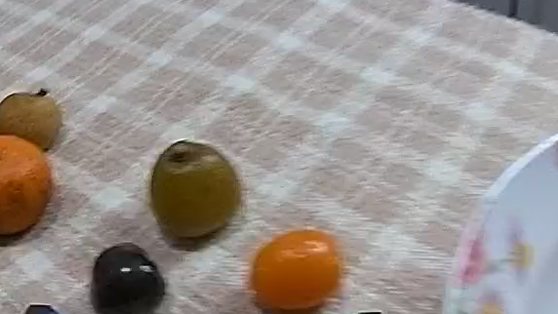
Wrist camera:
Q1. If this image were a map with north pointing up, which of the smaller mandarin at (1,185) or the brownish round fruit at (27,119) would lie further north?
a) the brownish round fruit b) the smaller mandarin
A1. a

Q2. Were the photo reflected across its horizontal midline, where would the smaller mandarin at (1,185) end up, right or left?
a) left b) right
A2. a

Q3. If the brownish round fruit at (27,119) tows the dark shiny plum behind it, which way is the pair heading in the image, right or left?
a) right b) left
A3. b

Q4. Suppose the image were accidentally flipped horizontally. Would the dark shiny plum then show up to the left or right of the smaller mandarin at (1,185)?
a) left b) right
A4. a

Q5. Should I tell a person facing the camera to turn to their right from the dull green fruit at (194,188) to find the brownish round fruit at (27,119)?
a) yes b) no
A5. a

